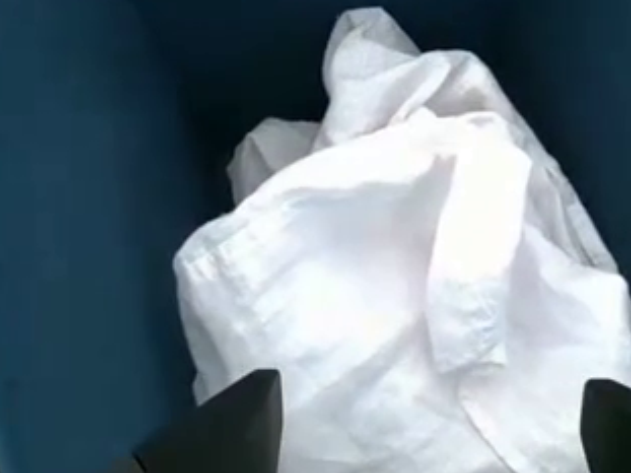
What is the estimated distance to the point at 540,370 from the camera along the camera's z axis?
28.1cm

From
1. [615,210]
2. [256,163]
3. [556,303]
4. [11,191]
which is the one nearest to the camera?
[11,191]

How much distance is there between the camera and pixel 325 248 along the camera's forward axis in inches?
11.27

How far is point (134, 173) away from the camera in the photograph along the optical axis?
1.065 feet

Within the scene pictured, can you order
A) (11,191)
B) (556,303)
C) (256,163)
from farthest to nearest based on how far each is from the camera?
(256,163) → (556,303) → (11,191)

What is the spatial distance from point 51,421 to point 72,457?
13 mm

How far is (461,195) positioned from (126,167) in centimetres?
15.6

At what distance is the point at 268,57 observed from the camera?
0.406 m

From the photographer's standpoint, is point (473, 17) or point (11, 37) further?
point (473, 17)

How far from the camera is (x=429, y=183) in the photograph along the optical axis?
10.74 inches

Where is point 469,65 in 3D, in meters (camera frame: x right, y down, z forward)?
(0.084, -0.092, 0.358)

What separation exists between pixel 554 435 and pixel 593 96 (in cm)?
17.9

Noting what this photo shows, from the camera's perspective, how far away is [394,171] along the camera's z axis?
272mm

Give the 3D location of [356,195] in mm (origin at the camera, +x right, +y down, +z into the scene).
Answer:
(17, -16, 275)

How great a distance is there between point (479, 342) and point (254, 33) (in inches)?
8.71

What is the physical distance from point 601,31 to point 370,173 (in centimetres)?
15.5

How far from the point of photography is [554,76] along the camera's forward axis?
0.373 metres

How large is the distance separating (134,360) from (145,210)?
0.276 feet

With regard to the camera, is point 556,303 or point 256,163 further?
point 256,163

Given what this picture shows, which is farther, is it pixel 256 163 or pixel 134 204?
pixel 256 163

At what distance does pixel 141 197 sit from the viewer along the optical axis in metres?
0.327

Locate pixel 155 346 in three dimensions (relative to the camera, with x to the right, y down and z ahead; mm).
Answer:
(-71, 49, 298)

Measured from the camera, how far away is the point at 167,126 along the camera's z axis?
383 millimetres
